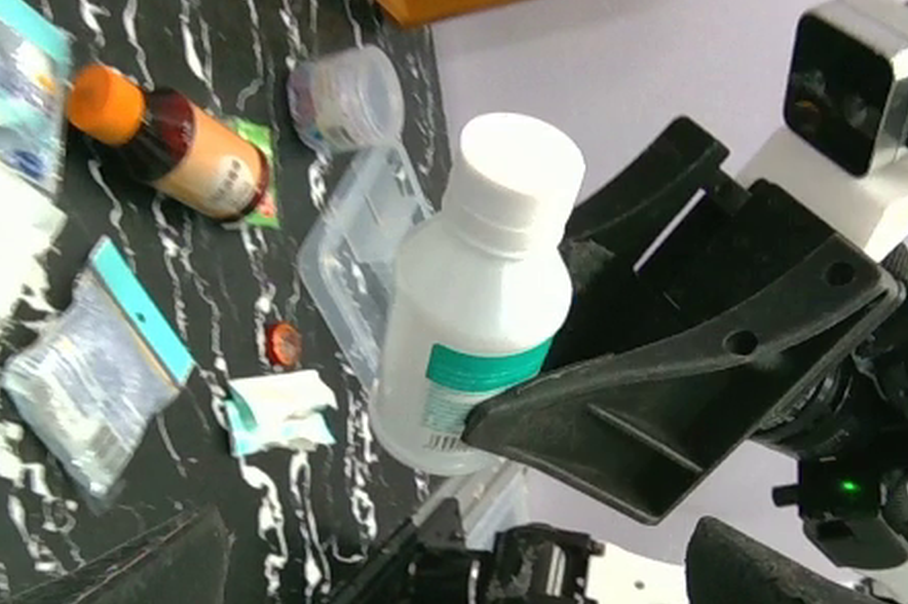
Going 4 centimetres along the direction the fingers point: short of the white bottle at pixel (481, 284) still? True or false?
True

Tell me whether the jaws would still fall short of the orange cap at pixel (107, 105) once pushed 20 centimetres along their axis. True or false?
True

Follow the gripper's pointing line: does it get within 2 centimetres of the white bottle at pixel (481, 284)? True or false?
True

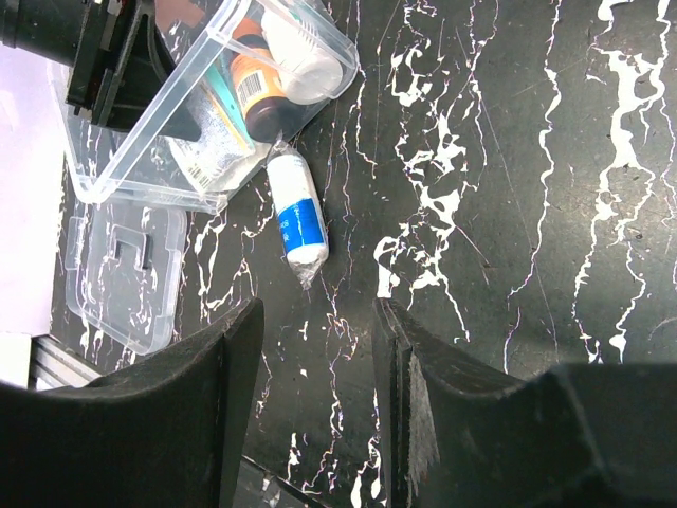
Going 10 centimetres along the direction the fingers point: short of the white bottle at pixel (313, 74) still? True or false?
True

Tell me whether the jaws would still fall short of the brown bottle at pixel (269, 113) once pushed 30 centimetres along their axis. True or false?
False

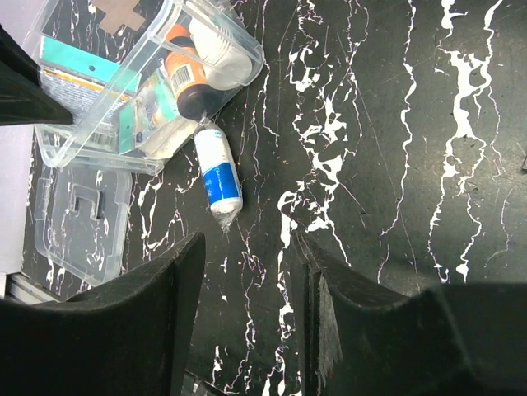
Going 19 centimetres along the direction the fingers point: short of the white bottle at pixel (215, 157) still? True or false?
False

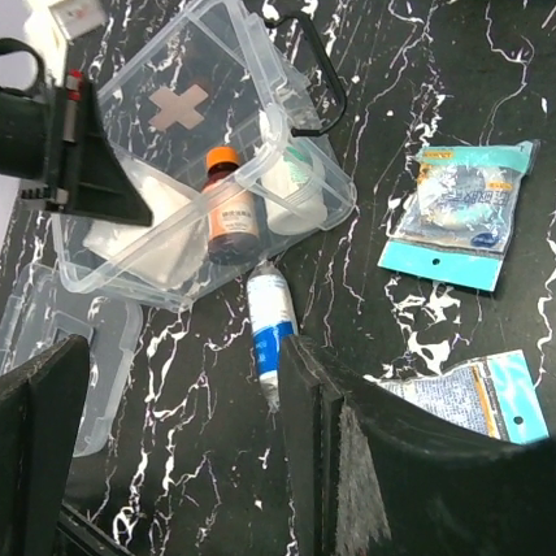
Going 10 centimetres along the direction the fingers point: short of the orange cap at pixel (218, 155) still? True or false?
True

